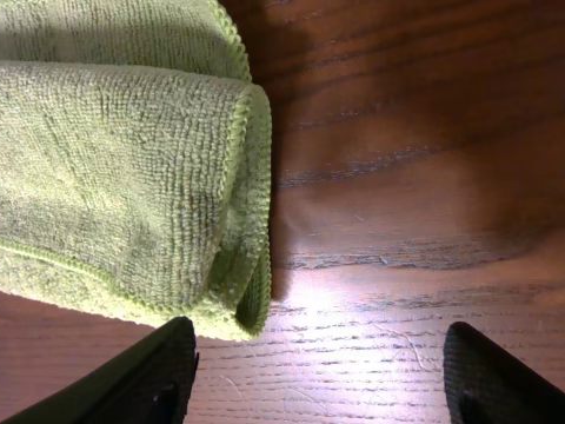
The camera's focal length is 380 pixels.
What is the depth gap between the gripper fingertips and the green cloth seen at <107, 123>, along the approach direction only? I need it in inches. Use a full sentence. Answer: Along the tool axis, the green cloth seen at <107, 123> sits beyond the tool tip by 1.3 in.
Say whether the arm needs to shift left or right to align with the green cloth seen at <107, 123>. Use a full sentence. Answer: With the gripper as reference, the green cloth seen at <107, 123> sits to the left.
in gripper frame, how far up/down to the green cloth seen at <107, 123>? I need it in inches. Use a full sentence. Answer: In the gripper's frame, the vertical correction needed to align with the green cloth seen at <107, 123> is 1.9 in up.
